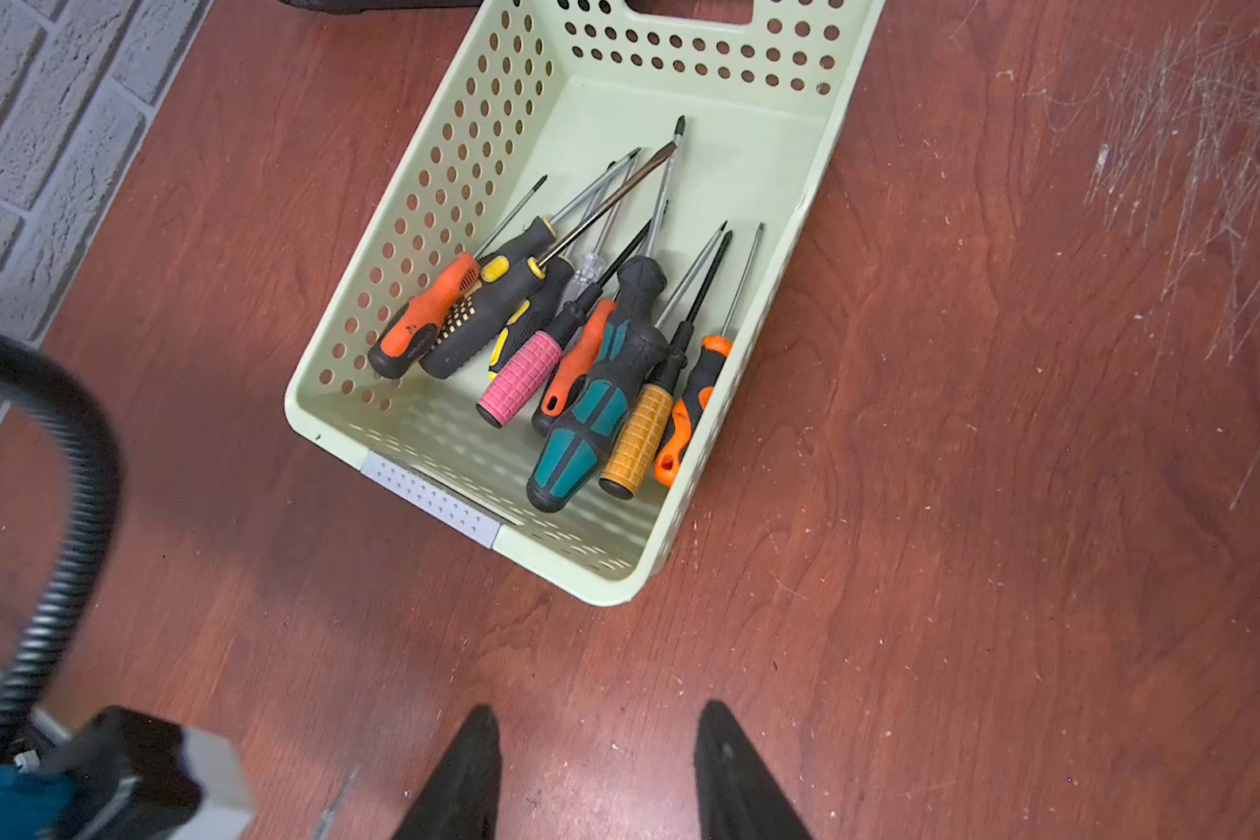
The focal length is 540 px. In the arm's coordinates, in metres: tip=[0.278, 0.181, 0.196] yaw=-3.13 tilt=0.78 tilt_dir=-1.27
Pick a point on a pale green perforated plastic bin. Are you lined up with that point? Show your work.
Pale green perforated plastic bin: at (459, 169)
Going straight down, the gripper lands at: (713, 647)
Error right in the image ≈ -0.141 m
Error up in the image ≈ 0.263 m
Image right, in the arm's axes = (cos(yaw), sin(yaw)) = (cos(-3.13), sin(-3.13)) = (-1.000, -0.012)
Image up, in the arm's axes = (-sin(yaw), cos(yaw)) = (0.012, -1.000)
Move = error right × image right + error up × image up = -0.141 × (-1.000, -0.012) + 0.263 × (0.012, -1.000) = (0.144, -0.261) m
New position = tip + move = (0.278, 0.181) + (0.144, -0.261) = (0.422, -0.080) m
Length of the move = √(0.144² + (-0.261)²) = 0.298 m
Lined up (within 0.02 m)? 0.298 ≥ 0.02, so no
